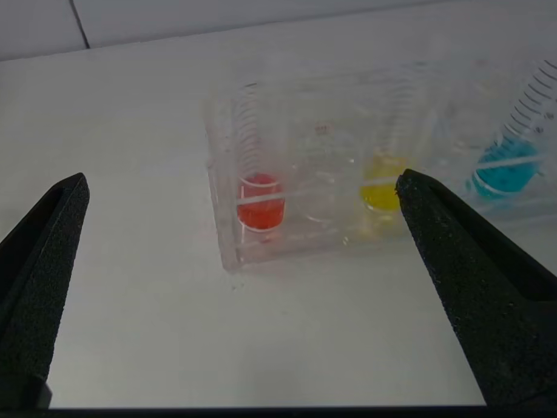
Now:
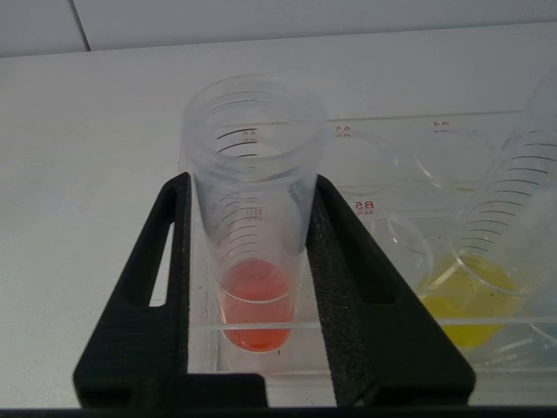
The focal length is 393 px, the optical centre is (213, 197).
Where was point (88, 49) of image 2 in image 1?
[87, 47]
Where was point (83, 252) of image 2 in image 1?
[124, 196]
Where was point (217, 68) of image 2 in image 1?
[199, 53]
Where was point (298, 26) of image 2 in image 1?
[258, 16]
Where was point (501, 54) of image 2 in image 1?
[410, 26]
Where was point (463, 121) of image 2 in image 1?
[386, 78]
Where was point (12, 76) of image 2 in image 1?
[29, 73]
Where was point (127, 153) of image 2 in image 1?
[141, 124]
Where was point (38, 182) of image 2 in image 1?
[76, 152]
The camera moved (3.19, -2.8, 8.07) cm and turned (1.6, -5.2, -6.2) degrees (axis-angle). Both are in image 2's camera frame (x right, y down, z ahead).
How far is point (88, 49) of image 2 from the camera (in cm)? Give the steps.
In image 1: (87, 47)
Lens distortion: small
With the camera's turn undone = (87, 47) rotated by (-1.6, 5.2, 6.2) degrees = (142, 52)
Shift in x = 142 - 88 = 54 px
Pixels from centre = 142 - 213 = -71 px
Depth = (focal length × move right - pixels from centre × move ahead) / shift = (393 × 3.19 - (-71) × 8.07) / 54 = (1253.67 - (-572.97)) / 54 = 1826.64 / 54 = 33.8 cm
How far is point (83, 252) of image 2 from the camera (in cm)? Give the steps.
In image 1: (124, 196)
Lens distortion: small
With the camera's turn undone = (124, 196) rotated by (-1.6, 5.2, 6.2) degrees = (161, 199)
Shift in x = 161 - 83 = 78 px
Pixels from centre = 161 - 213 = -52 px
Depth = (focal length × move right - pixels from centre × move ahead) / shift = (393 × 3.19 - (-52) × 8.07) / 78 = (1253.67 - (-419.64)) / 78 = 1673.31 / 78 = 21.5 cm
